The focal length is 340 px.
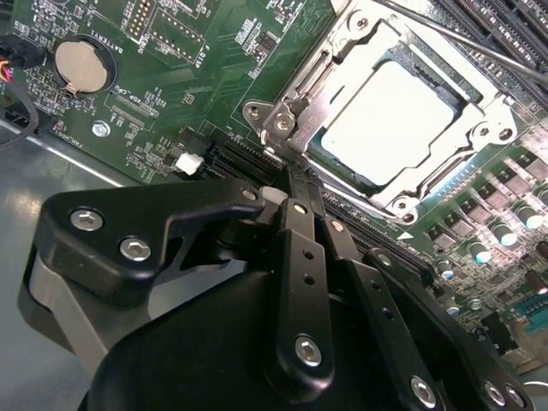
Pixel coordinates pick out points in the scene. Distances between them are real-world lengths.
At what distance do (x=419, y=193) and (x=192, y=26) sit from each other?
0.399 feet

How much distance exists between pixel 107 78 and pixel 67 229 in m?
0.09

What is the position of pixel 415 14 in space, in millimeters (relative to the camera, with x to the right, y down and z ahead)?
(51, -68, 120)

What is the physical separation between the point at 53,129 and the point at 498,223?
0.22m

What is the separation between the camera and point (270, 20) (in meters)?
0.12

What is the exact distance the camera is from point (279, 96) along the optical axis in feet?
0.46

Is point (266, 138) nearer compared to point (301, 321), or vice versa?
point (301, 321)

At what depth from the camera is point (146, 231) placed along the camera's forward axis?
0.08m

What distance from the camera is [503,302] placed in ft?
0.67

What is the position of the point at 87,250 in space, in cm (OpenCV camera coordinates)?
(-3.6, 0.9, 6.6)

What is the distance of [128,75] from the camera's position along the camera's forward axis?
0.14 metres

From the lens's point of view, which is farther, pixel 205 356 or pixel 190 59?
pixel 190 59

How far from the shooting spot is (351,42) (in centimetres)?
12.3

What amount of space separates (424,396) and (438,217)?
0.412 ft

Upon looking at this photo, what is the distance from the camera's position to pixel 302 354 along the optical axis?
62 mm

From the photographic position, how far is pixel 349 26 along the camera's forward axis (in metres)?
0.12

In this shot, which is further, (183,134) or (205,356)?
(183,134)

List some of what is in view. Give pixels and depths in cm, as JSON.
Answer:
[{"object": "cpu cover", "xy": [342, 90], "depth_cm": 13.2}]
